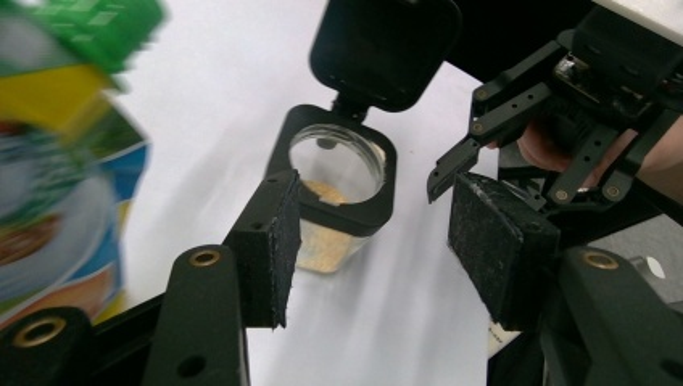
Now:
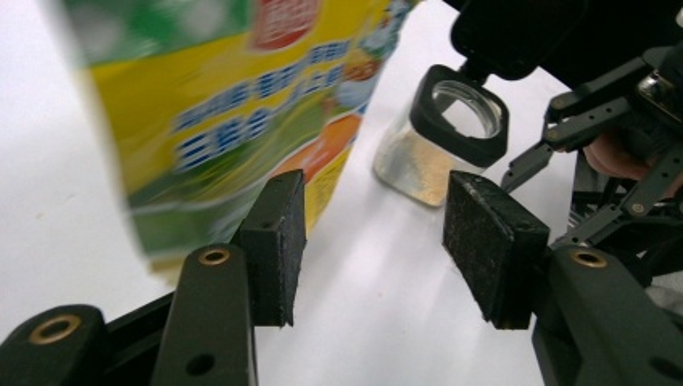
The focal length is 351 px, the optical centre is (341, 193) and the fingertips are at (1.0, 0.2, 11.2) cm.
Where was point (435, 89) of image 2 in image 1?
[299, 137]
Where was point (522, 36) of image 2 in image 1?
[397, 60]
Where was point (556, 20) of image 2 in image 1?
[431, 38]
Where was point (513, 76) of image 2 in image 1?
[396, 107]
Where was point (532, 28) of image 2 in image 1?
[406, 49]
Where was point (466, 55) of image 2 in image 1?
[335, 88]
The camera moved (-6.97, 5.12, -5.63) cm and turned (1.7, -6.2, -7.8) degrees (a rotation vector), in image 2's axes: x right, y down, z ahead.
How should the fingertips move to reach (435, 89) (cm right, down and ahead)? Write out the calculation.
Match in image 1: (299, 137)
Lens distortion: small
Corrected for the turn = (299, 137) rotated by (-1.7, 6.2, 7.8) degrees = (344, 145)
Shift in x = 344 - 435 = -91 px
Pixels from centre = 344 - 341 = 3 px
Depth = (focal length * move right - pixels from centre * move ahead) / shift = (351 * (-6.97) - 3 * (-5.63)) / (-91) = (-2446.47 - (-16.89)) / (-91) = -2429.58 / (-91) = 26.7 cm
Right of the camera = (x - centre x) * depth / focal length = (435 - 341) * 26.7 / 351 = 7.2 cm
Down from the camera = (y - centre y) * depth / focal length = (89 - 193) * 26.7 / 351 = -7.9 cm
Offset = (right, down, depth) - fingertips = (7.2, -7.9, 26.7) - (1.0, 0.2, 11.2) = (6.2, -8.1, 15.5) cm
Between the fingers? no
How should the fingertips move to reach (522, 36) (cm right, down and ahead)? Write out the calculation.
Match in image 1: (397, 60)
Lens distortion: small
Corrected for the turn = (397, 60) rotated by (-1.7, 6.2, 7.8) degrees = (453, 80)
Shift in x = 453 - 522 = -69 px
Pixels from centre = 453 - 341 = 112 px
Depth = (focal length * move right - pixels from centre * move ahead) / shift = (351 * (-6.97) - 112 * (-5.63)) / (-69) = (-2446.47 - (-630.56)) / (-69) = -1815.91 / (-69) = 26.3 cm
Right of the camera: about 13.7 cm
Down from the camera: about -12.0 cm
Offset = (right, down, depth) - fingertips = (13.7, -12.0, 26.3) - (1.0, 0.2, 11.2) = (12.7, -12.2, 15.1) cm
Between the fingers? no
